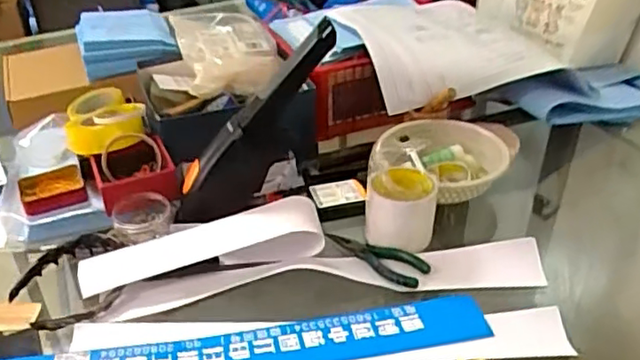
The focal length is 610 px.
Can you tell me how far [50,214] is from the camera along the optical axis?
0.904m

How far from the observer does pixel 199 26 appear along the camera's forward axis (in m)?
1.265

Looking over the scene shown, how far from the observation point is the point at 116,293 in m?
0.786

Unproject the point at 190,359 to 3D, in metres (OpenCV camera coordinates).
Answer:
(-0.157, 0.216, 0.719)

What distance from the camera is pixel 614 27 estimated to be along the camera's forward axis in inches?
49.70

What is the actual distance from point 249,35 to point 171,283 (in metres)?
0.554

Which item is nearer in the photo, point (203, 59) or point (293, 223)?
point (293, 223)

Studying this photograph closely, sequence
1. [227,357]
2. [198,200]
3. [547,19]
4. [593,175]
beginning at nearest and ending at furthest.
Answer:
[227,357], [198,200], [547,19], [593,175]

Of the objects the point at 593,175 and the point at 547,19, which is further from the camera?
the point at 593,175

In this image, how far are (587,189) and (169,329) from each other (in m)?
1.172

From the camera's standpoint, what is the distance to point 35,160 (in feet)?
3.601

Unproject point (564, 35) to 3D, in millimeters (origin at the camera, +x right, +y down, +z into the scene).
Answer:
(469, -279, 1266)

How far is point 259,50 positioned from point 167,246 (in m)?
0.454

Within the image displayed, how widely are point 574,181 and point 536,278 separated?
79.9cm

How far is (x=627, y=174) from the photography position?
1488 mm

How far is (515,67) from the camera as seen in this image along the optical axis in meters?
1.083

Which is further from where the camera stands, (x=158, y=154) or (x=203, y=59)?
(x=203, y=59)

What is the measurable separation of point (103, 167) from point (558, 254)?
4.183 ft

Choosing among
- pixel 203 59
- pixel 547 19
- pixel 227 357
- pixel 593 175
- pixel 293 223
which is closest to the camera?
pixel 227 357

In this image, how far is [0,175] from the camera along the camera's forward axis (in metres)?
1.024

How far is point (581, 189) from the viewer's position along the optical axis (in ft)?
5.154

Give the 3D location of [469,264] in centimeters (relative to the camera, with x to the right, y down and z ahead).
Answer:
(19.9, 11.5, 85.5)

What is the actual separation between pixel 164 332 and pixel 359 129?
1.900ft
